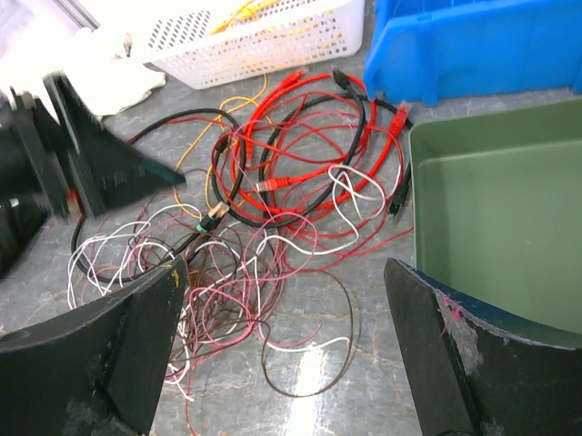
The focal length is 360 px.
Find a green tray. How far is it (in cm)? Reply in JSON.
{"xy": [497, 176], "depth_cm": 33.2}
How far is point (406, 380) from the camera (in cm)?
29.3
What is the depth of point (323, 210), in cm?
39.2
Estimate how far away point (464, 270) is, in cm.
31.0
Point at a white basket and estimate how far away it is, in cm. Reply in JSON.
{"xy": [294, 32], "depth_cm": 42.2}
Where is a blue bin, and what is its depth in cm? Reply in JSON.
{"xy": [437, 49], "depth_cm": 32.8}
